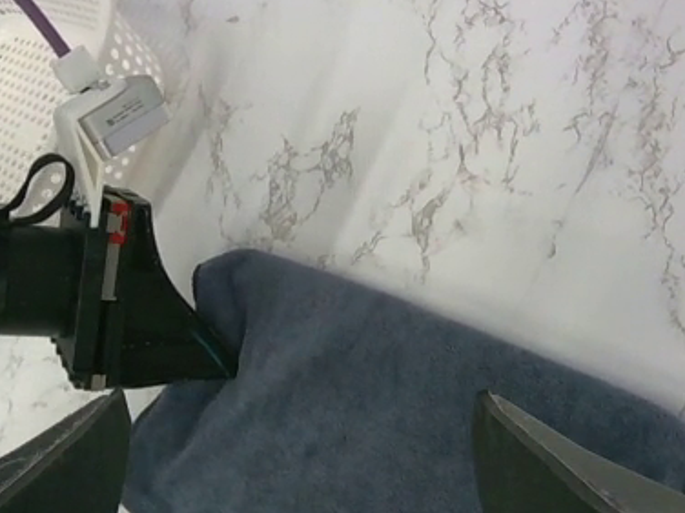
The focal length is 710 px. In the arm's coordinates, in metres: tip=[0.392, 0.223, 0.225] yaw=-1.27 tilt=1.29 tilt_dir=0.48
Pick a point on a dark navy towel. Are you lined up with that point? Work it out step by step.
Dark navy towel: at (312, 481)
Spot straight below the gripper: (541, 507)
Offset right in the image ≈ -0.112 m
Offset up in the image ≈ 0.020 m
Image right, in the arm's axes = (cos(yaw), sin(yaw)) = (cos(-1.27), sin(-1.27)) = (0.296, -0.955)
Image up, in the arm's axes = (-sin(yaw), cos(yaw)) = (0.955, 0.296)
Move = offset right × image right + offset up × image up = -0.112 × (0.296, -0.955) + 0.020 × (0.955, 0.296) = (-0.014, 0.113) m
Goal = tip + move = (0.392, 0.223) + (-0.014, 0.113) = (0.378, 0.336) m
Distance to move = √((-0.014)² + 0.113²) = 0.114 m
Lined up (within 0.02 m)? 0.114 ≥ 0.02, so no
